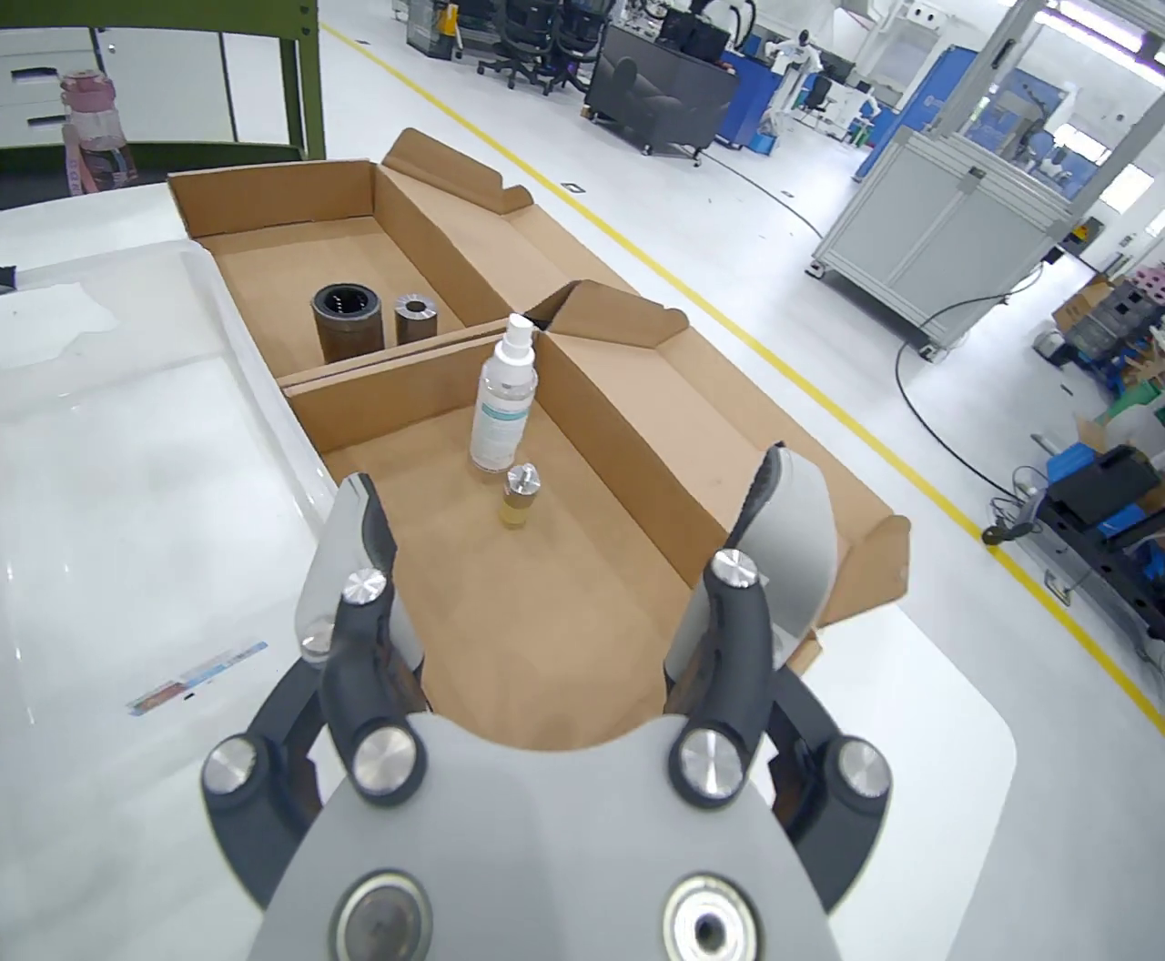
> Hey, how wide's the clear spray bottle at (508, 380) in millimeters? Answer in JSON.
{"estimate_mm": 39}
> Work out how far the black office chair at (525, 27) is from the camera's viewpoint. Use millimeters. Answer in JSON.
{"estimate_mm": 3090}
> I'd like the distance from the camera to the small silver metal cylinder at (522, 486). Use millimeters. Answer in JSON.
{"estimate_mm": 314}
